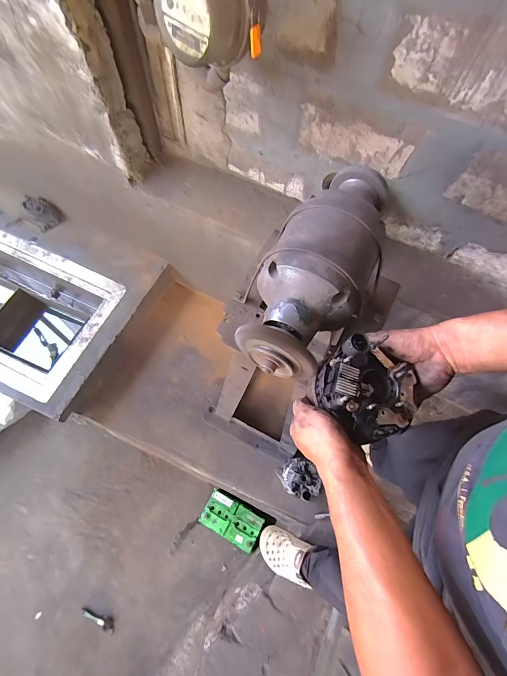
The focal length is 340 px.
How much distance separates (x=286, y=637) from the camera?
1093mm

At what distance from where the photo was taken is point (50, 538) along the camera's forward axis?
6.014 feet

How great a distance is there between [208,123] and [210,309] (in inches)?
29.28

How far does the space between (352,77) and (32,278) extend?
160.1 centimetres

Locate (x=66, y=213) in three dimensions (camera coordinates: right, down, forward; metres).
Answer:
(-0.831, -0.553, 1.526)

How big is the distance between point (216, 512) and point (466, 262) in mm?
1542

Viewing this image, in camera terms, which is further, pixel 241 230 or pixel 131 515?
pixel 131 515

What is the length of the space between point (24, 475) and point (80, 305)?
1059mm

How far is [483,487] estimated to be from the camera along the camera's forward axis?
306 mm

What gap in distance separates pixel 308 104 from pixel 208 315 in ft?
2.953

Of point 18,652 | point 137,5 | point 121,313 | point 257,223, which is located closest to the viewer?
point 137,5

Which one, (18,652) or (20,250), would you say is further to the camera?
(18,652)

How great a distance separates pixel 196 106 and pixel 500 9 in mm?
716

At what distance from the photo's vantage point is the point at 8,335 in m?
1.875

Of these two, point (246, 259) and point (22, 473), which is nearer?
point (246, 259)

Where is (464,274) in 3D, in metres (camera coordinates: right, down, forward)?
(0.649, -0.195, 1.059)

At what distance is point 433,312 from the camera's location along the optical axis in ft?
3.212

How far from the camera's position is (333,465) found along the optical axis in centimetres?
40.2

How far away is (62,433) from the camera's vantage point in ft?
6.558

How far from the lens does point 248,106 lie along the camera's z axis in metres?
0.938

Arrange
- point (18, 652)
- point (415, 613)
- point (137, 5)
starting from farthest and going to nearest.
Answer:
point (18, 652) → point (137, 5) → point (415, 613)

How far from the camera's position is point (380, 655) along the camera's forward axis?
0.952ft

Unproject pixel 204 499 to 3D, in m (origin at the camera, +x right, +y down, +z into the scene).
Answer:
(-0.279, 0.919, 1.960)
